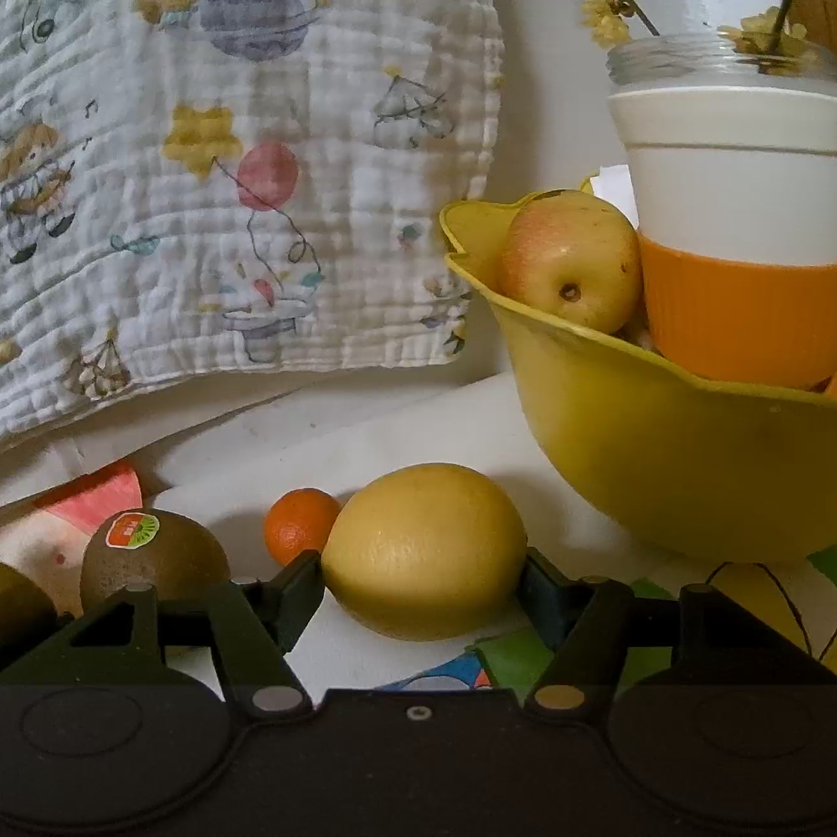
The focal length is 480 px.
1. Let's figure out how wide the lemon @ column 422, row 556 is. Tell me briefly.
It's about 2.0 inches across.
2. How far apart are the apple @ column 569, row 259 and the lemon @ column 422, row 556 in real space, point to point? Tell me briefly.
About 4.1 inches apart.
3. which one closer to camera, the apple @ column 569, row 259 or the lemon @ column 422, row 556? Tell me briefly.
Closer: the lemon
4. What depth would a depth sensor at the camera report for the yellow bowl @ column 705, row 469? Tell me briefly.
It's roughly 4.0 inches from the lens.
